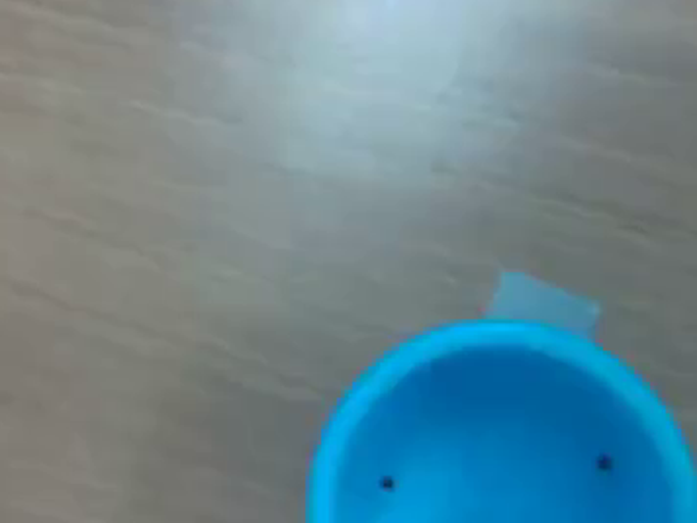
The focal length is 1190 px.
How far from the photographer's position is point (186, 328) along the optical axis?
0.382 metres

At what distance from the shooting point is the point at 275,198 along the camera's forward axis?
0.380 metres

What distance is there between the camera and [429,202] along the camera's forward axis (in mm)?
376

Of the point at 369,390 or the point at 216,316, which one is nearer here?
the point at 369,390

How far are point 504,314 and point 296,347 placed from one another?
0.218ft

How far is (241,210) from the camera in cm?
38.1

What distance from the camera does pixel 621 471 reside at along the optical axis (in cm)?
34.9

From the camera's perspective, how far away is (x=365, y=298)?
0.377 metres

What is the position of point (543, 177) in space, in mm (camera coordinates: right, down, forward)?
(61, -26, 373)

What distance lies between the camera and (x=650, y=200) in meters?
0.369

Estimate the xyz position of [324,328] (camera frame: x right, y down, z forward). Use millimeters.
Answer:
(-8, 21, 378)

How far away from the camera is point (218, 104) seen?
38.2 cm

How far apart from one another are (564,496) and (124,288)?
153 mm

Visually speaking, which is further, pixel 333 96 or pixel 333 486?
pixel 333 96

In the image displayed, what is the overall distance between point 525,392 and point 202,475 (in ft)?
0.347

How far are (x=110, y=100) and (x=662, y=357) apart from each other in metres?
0.192

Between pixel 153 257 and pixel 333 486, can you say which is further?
pixel 153 257

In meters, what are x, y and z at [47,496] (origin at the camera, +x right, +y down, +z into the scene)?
(-0.095, 0.075, 0.385)

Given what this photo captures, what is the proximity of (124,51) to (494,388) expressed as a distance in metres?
0.158

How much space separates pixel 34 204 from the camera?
387 mm

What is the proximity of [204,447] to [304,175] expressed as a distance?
92mm
